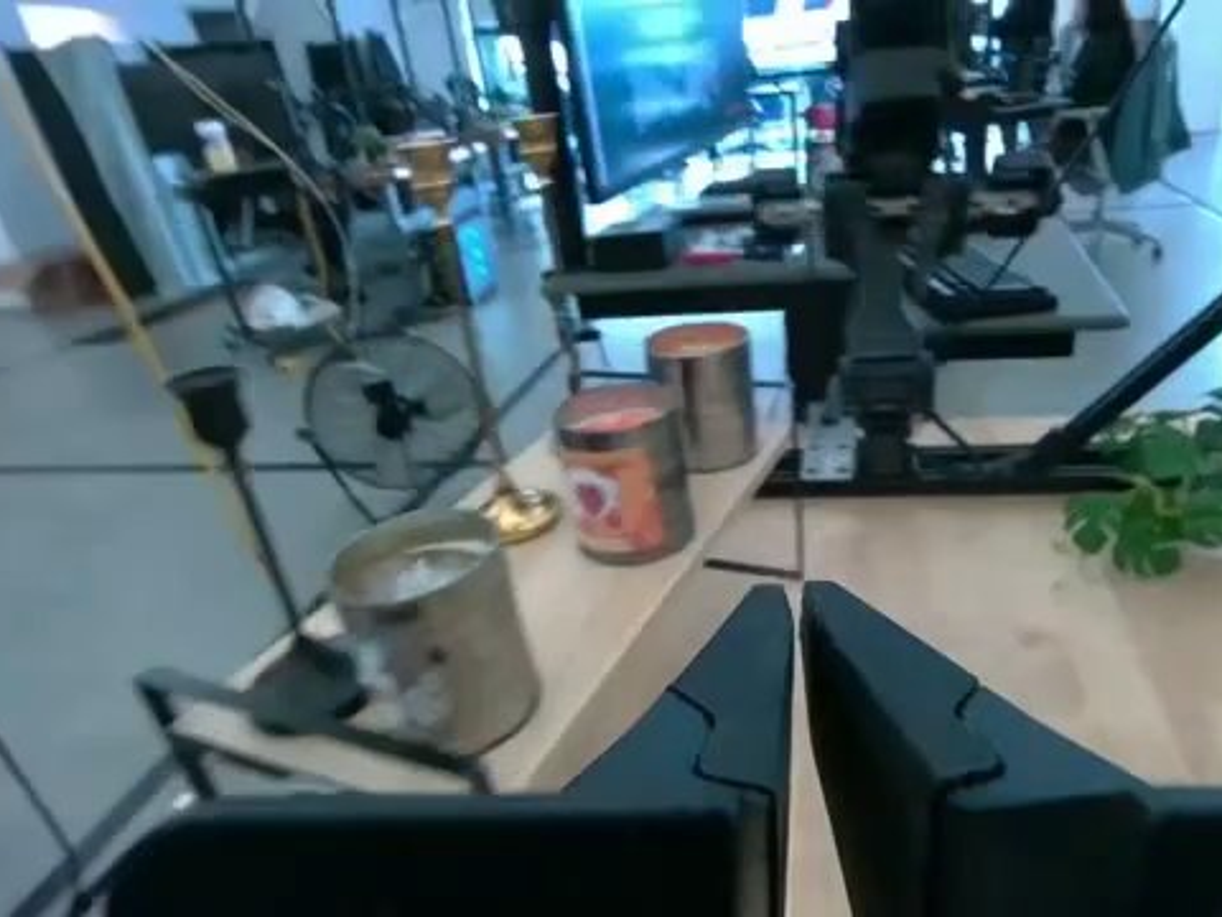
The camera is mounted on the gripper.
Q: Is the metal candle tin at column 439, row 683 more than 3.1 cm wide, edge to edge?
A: Yes.
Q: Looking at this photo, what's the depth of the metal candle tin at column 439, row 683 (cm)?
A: It's roughly 34.9 cm from the lens.
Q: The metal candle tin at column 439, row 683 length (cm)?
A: Roughly 11.7 cm.
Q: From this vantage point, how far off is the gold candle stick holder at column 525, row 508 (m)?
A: It's about 0.554 m away.
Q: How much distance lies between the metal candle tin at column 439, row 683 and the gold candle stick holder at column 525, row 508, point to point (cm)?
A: 21.4 cm
